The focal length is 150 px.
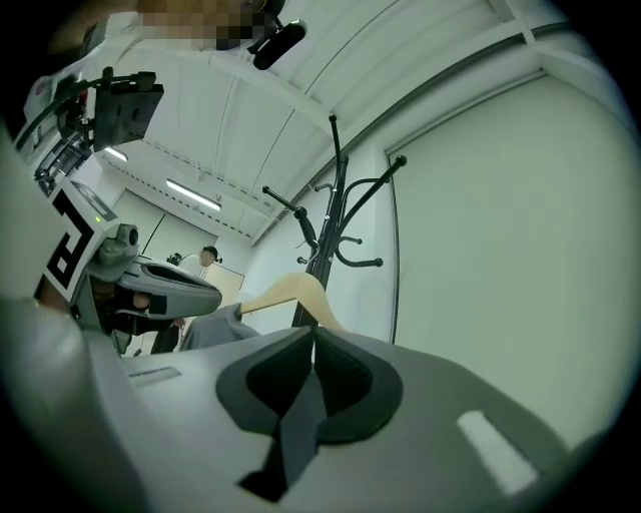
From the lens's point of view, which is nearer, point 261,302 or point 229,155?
point 261,302

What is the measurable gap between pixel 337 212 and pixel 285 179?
1997 millimetres

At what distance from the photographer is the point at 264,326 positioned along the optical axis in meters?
1.288

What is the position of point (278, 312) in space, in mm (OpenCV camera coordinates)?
(-331, 486, 1184)

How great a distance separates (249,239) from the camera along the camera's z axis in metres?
4.154

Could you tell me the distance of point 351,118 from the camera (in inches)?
44.57

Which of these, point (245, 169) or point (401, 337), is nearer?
point (401, 337)

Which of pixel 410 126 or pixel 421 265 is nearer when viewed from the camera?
pixel 421 265

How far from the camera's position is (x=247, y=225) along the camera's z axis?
3534 mm

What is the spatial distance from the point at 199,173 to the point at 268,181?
52.57 inches

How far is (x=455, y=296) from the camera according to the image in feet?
1.401

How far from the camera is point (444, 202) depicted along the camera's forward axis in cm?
58.3

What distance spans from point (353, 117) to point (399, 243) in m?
1.267

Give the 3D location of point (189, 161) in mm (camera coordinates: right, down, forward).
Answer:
(-2194, -1560, 1862)

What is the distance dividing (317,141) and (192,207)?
377.5 centimetres

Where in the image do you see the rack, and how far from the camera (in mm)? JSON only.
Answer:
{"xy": [327, 216], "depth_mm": 350}

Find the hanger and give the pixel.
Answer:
[289, 296]

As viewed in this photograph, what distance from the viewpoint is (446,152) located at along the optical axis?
632 millimetres

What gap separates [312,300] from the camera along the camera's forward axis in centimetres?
22.5
